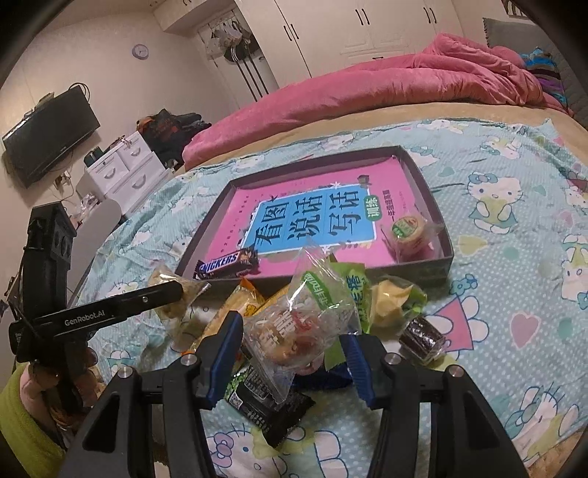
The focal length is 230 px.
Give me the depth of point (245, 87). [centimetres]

258.5cm

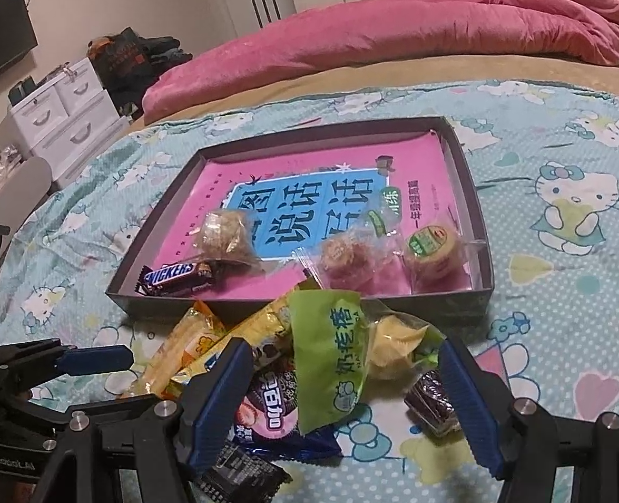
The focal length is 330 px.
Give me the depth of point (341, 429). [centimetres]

16.6cm

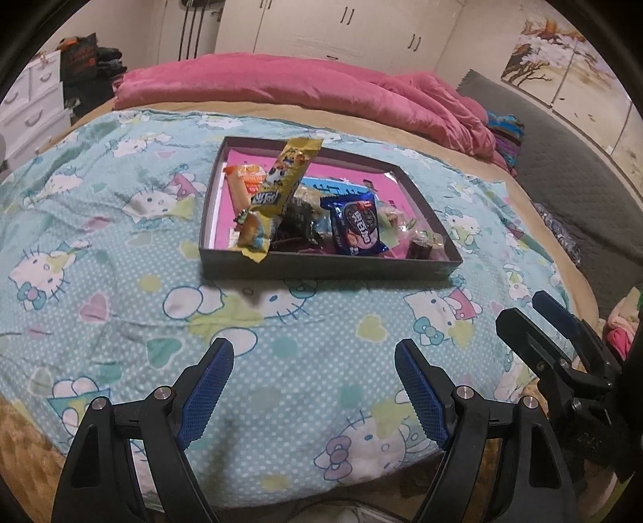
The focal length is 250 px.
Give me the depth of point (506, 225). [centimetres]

48.7cm

